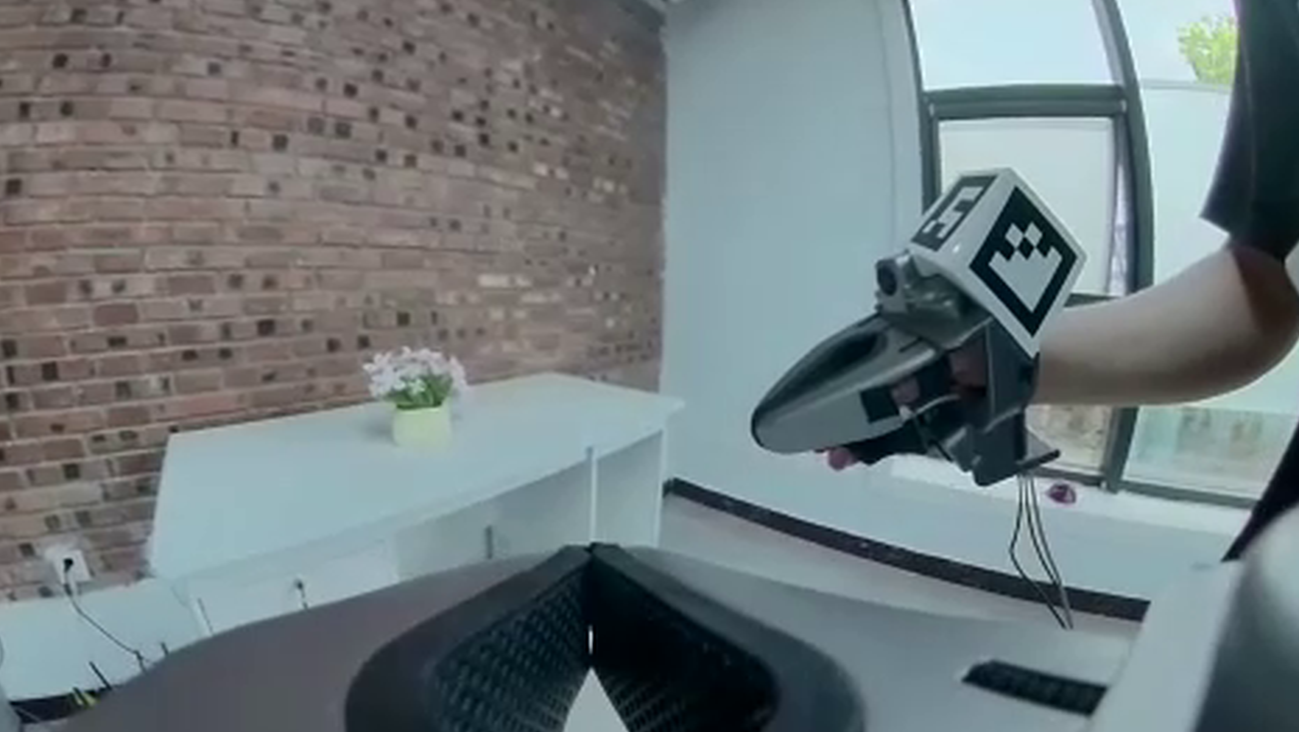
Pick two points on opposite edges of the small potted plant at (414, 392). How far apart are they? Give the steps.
Real size ≈ 20.5 cm
Edge pixels: (414, 350), (414, 445)
Apparent size = 445 - 350 = 95 px
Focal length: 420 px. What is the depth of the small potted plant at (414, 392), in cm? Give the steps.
Depth = focal length × real size / apparent size = 420 × 20.5 / 95 = 90.6 cm
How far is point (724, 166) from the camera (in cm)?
186.6
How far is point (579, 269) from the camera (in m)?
1.723
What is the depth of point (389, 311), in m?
1.178
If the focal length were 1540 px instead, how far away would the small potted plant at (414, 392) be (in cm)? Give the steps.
Depth = focal length × real size / apparent size = 1540 × 20.5 / 95 = 332.3 cm
